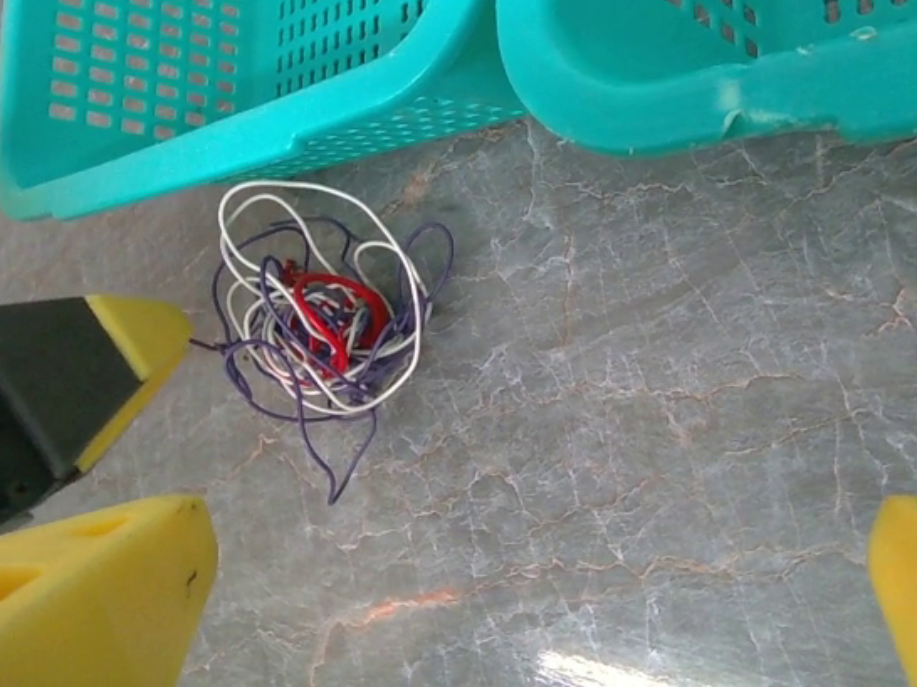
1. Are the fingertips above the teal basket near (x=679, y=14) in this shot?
no
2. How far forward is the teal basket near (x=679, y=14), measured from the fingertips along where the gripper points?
about 10.9 cm
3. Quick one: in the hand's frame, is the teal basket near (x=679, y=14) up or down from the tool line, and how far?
up by 6.0 cm
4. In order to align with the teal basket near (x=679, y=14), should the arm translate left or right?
right
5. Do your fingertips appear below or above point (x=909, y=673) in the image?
above
